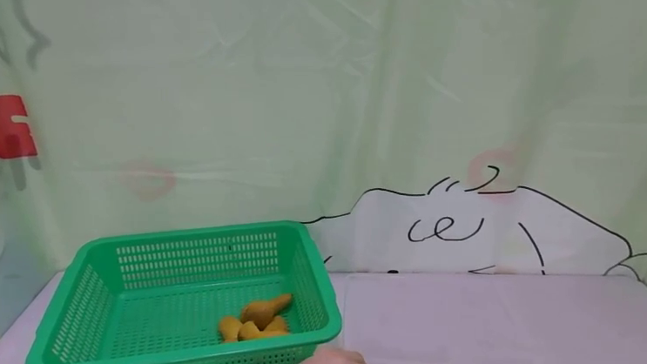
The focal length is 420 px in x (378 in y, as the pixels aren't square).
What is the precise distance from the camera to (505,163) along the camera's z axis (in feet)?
1.955

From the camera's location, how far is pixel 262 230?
674 mm

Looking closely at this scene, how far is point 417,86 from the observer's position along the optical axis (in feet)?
1.791

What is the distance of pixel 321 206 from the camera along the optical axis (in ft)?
2.083

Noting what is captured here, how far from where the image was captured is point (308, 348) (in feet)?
1.635

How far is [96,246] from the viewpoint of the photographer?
602 millimetres

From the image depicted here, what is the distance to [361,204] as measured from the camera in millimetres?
643

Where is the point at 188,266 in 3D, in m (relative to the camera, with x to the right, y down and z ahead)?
(-0.221, 0.153, 0.661)

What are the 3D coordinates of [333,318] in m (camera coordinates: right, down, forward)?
(0.012, 0.179, 0.490)

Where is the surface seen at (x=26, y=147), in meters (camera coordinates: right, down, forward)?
(-0.433, -0.056, 0.582)

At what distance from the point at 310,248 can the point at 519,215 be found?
0.340 m

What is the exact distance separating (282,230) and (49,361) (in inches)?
14.23

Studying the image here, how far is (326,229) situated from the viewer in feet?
2.189

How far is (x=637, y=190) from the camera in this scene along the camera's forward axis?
2.102 ft
